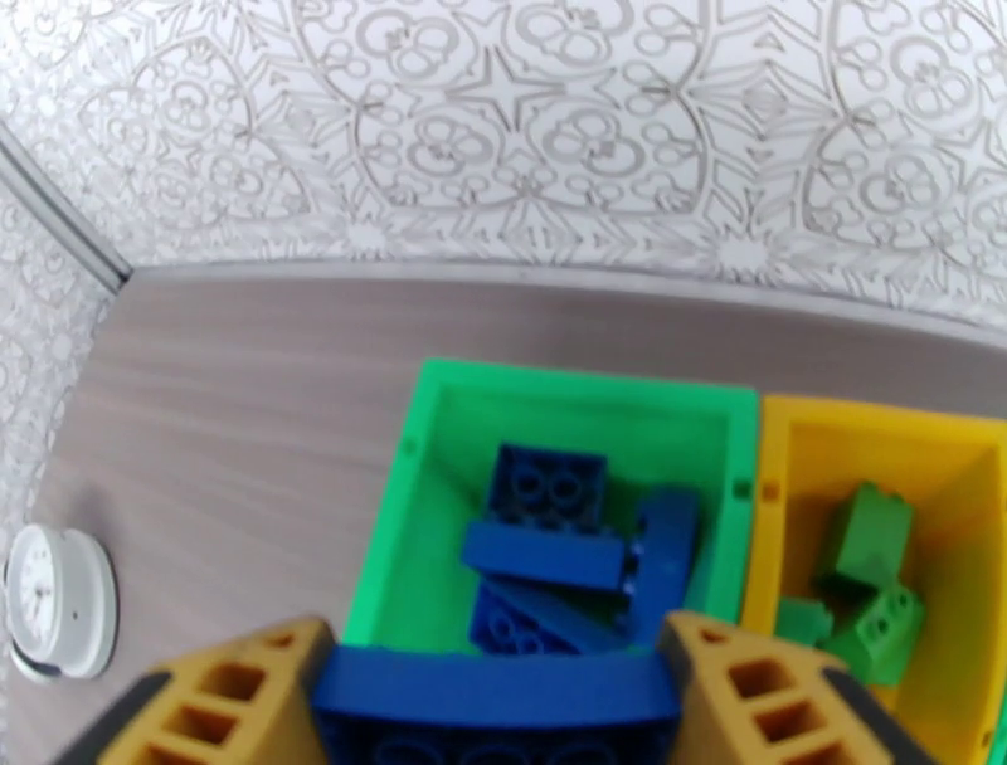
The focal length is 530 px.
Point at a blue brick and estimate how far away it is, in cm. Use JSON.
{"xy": [546, 487], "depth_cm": 21.7}
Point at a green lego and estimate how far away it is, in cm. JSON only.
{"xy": [865, 542], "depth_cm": 16.2}
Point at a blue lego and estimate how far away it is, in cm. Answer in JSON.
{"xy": [589, 561], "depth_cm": 18.9}
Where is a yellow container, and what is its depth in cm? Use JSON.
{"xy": [823, 447], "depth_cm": 16.3}
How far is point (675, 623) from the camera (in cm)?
8.1
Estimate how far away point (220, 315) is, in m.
0.356
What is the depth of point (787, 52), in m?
0.156
